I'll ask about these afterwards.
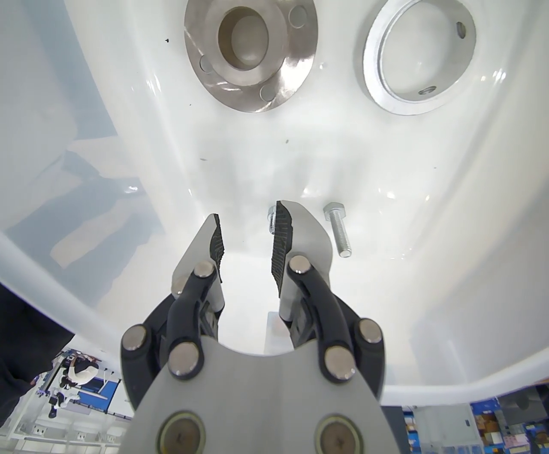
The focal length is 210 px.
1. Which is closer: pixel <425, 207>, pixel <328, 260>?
Pixel <328, 260> is nearer.
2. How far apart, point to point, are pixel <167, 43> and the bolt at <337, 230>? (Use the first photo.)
Close to 13.1 centimetres.
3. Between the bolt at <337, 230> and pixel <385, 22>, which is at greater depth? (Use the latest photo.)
It would be the bolt at <337, 230>.
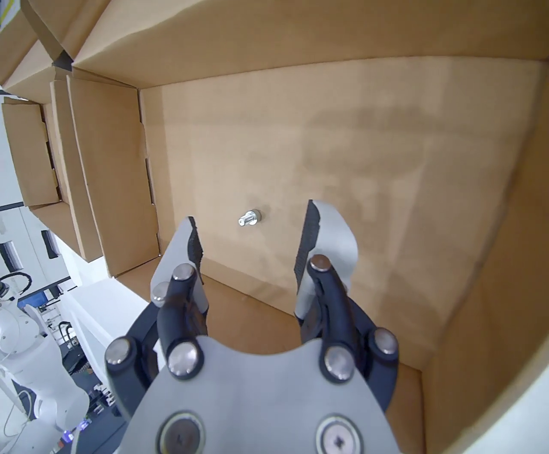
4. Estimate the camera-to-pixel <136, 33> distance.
That's 11.3 centimetres.
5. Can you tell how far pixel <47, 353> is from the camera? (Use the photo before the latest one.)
53.1 centimetres from the camera.
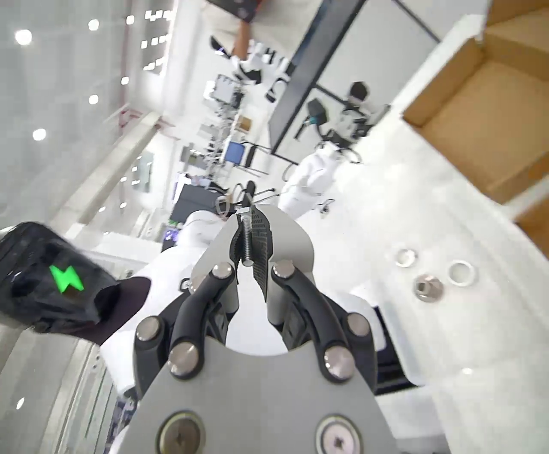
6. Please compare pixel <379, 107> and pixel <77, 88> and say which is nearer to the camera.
Pixel <379, 107> is closer to the camera.
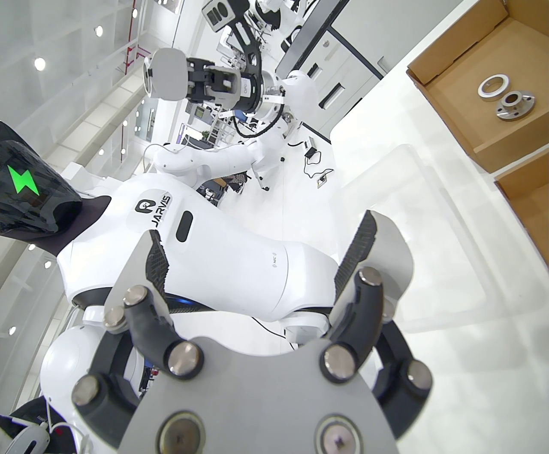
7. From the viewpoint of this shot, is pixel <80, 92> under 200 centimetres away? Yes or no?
no
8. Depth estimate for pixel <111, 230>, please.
I'd estimate 36.2 centimetres.
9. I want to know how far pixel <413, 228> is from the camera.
Approximately 38.8 centimetres.
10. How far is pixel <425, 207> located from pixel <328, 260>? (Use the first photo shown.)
Straight line: 9.7 centimetres.
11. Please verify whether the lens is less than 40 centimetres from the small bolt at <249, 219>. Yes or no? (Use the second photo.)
yes
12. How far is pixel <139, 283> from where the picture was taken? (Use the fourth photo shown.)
Depth: 8.4 centimetres.
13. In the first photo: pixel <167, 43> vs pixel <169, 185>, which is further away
Looks like pixel <169, 185>.
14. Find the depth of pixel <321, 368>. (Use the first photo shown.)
I'd say 5.6 centimetres.
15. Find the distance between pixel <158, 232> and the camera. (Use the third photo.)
Maybe 568.3 centimetres.
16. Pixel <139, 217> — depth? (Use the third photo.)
Maybe 588.7 centimetres.
